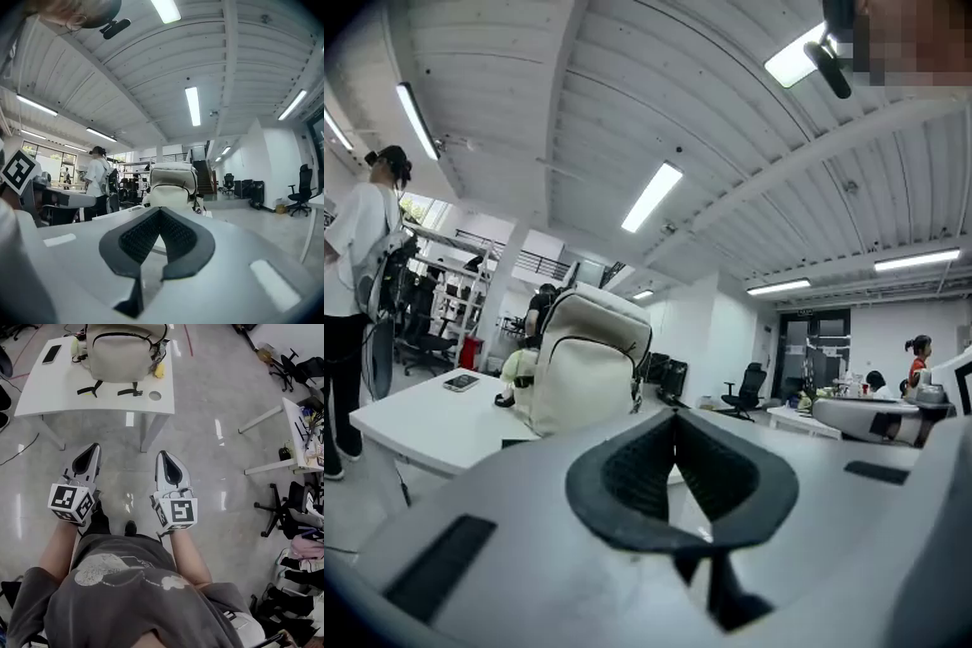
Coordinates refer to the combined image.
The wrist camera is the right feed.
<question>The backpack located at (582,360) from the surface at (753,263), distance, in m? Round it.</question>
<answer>~3.6 m</answer>
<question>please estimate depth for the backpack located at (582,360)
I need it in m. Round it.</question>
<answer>The backpack located at (582,360) sits about 0.5 m away.</answer>
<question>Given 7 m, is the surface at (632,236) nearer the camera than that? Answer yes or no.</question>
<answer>Yes</answer>
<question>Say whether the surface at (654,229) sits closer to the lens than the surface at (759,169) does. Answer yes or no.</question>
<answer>No</answer>
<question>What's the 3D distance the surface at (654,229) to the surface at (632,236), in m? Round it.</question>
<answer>0.5 m or so.</answer>
